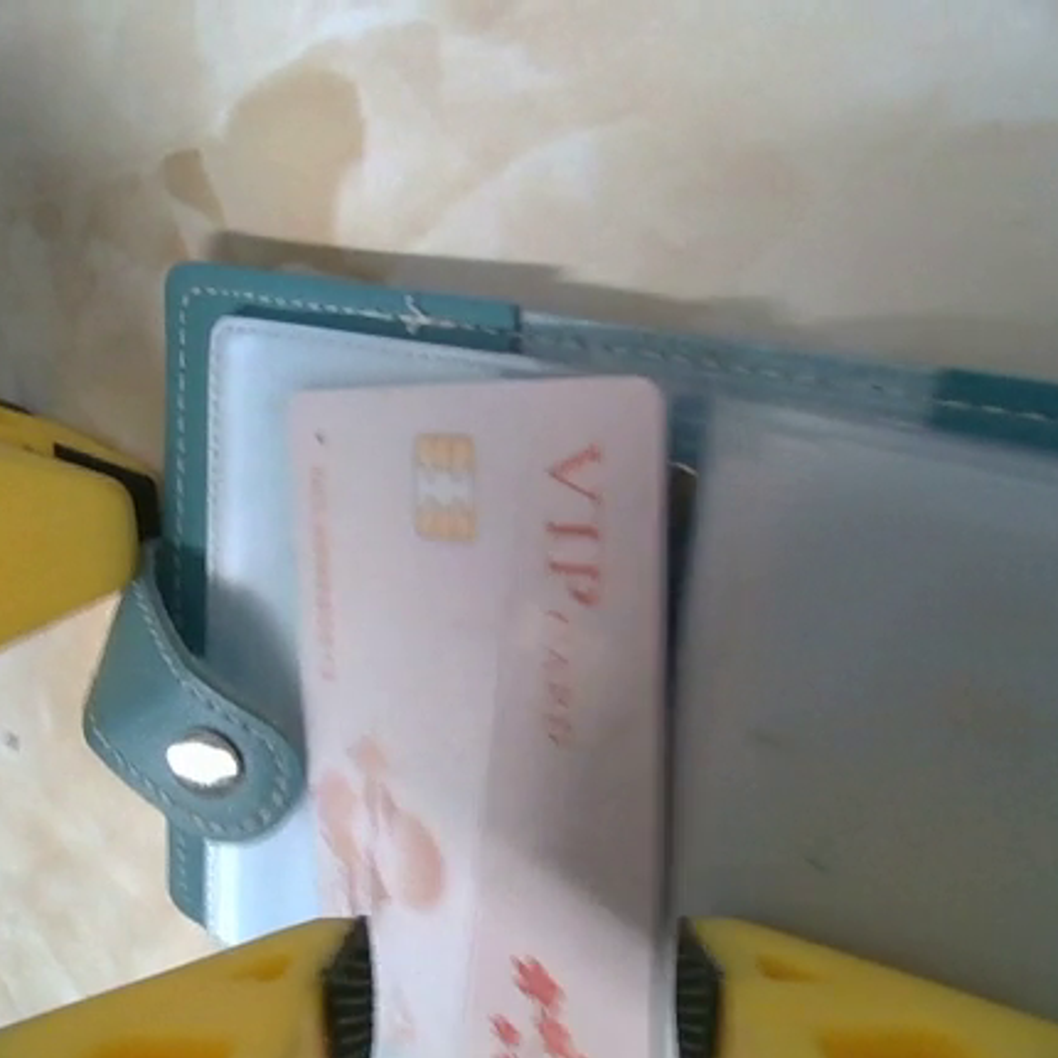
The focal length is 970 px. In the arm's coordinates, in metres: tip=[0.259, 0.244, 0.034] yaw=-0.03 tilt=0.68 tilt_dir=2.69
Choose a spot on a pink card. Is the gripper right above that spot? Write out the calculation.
Pink card: pixel (483, 739)
Where the gripper would land: (590, 916)
Error right in the image ≈ -0.015 m
Error up in the image ≈ 0.017 m
Image right, in the arm's axes = (cos(yaw), sin(yaw)) = (cos(-0.03), sin(-0.03)) = (1.000, -0.030)
Image up, in the arm's axes = (-sin(yaw), cos(yaw)) = (0.030, 1.000)
Move = error right * image right + error up * image up = -0.015 * (1.000, -0.030) + 0.017 * (0.030, 1.000) = (-0.014, 0.017) m
Target = tip + move = (0.259, 0.244) + (-0.014, 0.017) = (0.245, 0.261) m
Length of the move = sqrt((-0.014)^2 + 0.017^2) = 0.022 m
Lined up (within 0.02 m)? 0.022 >= 0.02, so no
